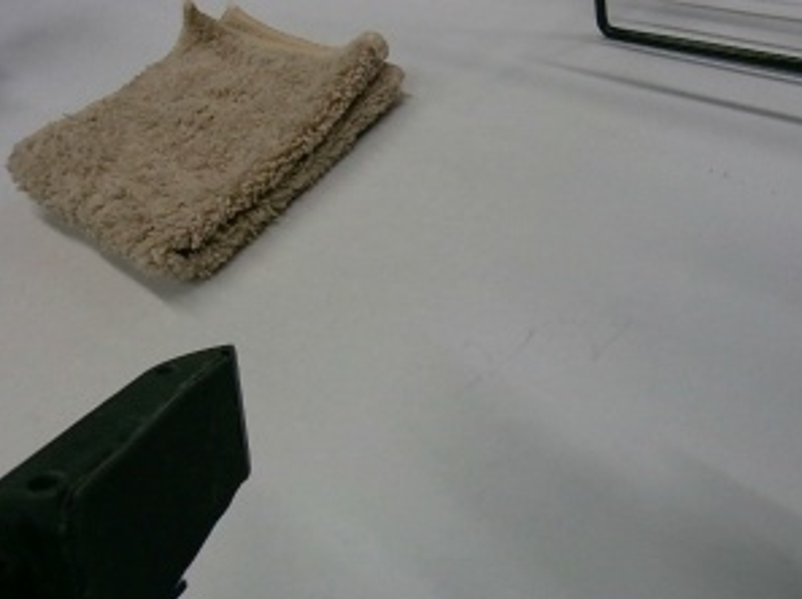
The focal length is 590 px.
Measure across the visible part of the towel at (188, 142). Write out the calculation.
True span ~ 13.0 cm
Endpoints: (83, 238), (304, 39)
Span in pixels = sqrt((304 - 83)**2 + (238 - 39)**2) = 297 px
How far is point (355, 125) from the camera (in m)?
0.23
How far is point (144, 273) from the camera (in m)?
0.21
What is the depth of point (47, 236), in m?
0.24
